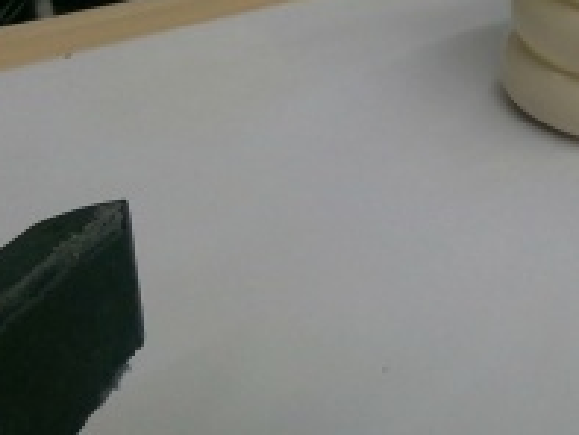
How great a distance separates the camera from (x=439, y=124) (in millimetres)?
311

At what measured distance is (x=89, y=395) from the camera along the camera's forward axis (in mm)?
79

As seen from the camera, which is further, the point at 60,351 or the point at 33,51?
the point at 33,51

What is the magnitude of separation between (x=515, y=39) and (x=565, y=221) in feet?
0.345

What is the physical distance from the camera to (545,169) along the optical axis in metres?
0.285

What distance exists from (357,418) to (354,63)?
0.220 meters

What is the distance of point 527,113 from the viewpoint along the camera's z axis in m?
0.307

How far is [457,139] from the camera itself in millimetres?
302

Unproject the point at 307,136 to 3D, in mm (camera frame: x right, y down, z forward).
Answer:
(9, -38, 303)

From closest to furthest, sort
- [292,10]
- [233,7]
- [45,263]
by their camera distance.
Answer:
1. [45,263]
2. [292,10]
3. [233,7]

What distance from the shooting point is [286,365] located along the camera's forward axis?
209 millimetres

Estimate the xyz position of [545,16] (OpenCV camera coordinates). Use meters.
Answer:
(0.118, -0.093, 0.276)

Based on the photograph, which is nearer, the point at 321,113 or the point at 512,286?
the point at 512,286

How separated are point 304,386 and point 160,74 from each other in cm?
20.3

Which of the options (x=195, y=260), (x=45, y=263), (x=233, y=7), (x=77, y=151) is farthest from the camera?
(x=233, y=7)

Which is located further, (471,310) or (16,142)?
(16,142)

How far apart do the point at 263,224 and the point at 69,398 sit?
18.5 cm

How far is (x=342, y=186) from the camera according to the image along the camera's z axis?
0.905 feet

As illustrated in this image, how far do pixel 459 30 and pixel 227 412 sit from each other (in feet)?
0.951

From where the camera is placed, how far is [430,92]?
334mm

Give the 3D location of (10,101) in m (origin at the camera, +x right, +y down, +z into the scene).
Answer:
(-0.130, -0.055, 0.323)

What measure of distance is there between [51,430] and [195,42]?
323 millimetres

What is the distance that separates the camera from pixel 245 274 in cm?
23.8
